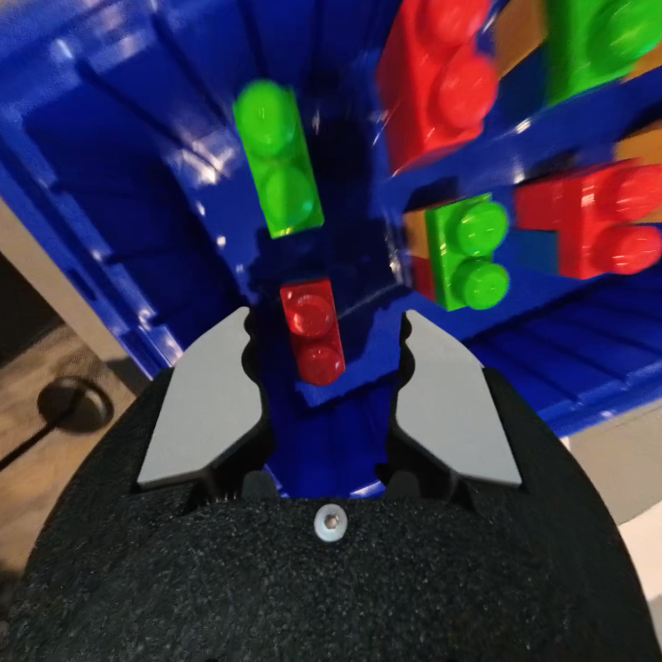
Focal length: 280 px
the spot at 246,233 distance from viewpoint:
208 mm
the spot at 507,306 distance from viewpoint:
250 mm
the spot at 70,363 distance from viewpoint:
1003 mm
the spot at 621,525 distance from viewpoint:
376 mm
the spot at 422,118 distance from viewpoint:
143 mm
